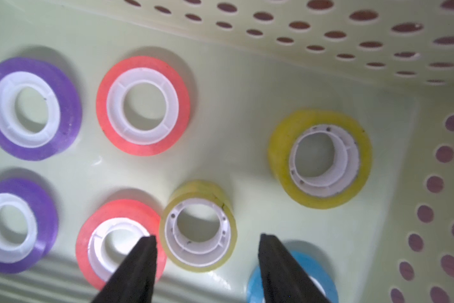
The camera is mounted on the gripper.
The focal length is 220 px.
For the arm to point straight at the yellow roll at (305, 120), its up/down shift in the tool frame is 0.038 m up.
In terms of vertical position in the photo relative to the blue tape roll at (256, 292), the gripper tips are further up.
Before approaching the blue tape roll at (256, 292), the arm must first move 0.031 m to the right and 0.059 m down.
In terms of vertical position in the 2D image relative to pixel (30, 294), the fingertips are further up.
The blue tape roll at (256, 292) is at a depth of 0.135 m.
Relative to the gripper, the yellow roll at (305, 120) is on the right.
